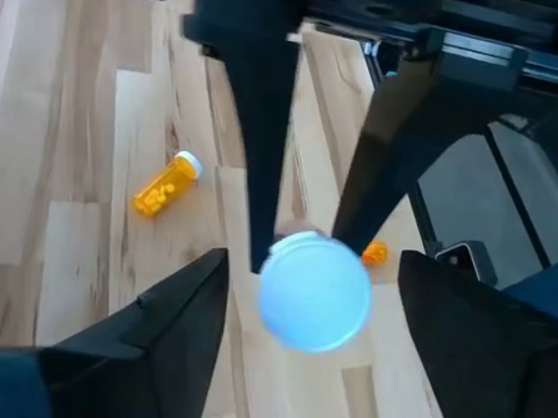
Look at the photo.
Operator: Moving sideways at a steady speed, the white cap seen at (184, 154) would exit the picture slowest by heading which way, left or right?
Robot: Right.
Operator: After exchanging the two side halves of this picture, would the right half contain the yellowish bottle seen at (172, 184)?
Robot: Yes.
